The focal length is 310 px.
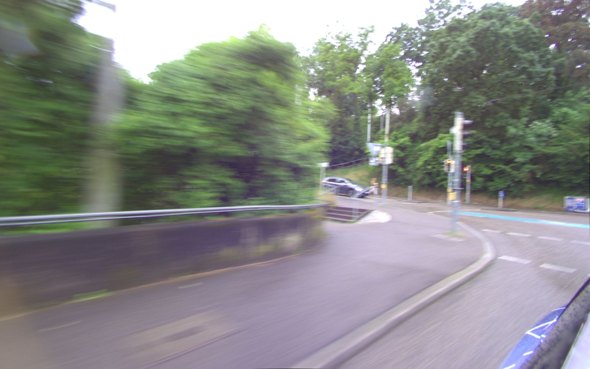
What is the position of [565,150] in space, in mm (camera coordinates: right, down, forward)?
(18707, -2024, 20805)

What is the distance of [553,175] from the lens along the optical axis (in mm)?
25786

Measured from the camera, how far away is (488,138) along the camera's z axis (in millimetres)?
26168

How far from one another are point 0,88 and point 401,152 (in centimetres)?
3238

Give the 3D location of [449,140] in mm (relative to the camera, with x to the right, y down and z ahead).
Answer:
(13977, -3407, 26855)

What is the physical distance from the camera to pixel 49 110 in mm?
4091

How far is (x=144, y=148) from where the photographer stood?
4.25m

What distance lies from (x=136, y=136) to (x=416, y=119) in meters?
32.6

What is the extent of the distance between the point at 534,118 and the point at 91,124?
35222mm

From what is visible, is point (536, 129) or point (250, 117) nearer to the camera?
point (250, 117)

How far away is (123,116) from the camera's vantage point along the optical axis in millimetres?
4024

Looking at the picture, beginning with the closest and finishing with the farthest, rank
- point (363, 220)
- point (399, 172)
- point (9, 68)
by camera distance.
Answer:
point (9, 68)
point (363, 220)
point (399, 172)

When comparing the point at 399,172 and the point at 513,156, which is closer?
the point at 513,156

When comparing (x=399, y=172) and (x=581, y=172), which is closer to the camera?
(x=581, y=172)

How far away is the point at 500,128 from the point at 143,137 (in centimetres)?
2955

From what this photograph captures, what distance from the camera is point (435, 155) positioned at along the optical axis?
29592mm

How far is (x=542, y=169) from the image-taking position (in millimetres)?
23867

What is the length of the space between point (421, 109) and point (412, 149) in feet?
17.0

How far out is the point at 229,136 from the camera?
5.15 meters

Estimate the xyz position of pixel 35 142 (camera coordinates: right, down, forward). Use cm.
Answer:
(-361, -52, 431)

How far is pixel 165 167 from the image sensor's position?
5.33 meters

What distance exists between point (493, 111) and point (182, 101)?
2946 centimetres

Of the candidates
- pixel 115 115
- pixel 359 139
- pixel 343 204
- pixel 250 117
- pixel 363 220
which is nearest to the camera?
pixel 115 115
